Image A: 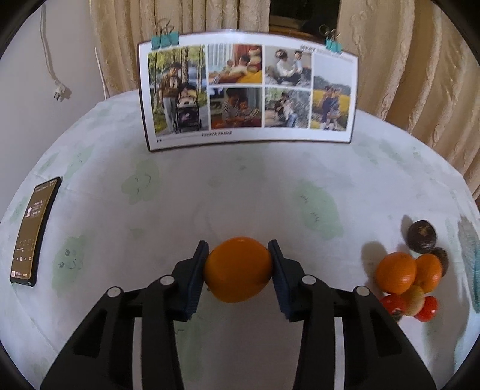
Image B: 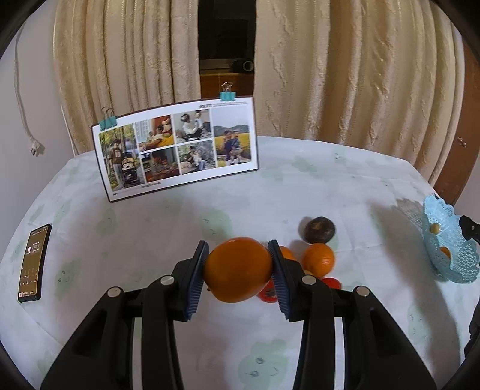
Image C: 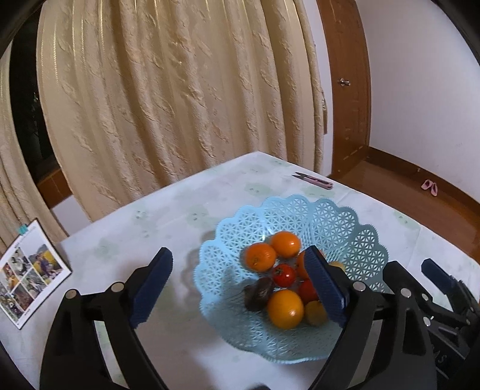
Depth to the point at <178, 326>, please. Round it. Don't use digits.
eighteen centimetres
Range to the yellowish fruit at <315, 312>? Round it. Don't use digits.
fourteen centimetres
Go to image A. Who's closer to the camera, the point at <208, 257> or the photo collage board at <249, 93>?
the point at <208, 257>
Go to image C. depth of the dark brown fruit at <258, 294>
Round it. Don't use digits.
seventeen centimetres
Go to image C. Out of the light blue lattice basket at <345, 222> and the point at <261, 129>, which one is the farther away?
the point at <261, 129>
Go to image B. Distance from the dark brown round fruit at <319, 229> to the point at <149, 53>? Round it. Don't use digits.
sixty centimetres
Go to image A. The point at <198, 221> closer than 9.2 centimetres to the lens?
no
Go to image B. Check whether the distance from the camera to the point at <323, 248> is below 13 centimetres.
no
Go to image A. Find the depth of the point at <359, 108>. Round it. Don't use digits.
forty-four centimetres
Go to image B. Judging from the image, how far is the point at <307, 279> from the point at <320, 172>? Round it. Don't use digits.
thirty-three centimetres
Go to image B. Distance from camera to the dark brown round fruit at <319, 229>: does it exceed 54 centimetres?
no
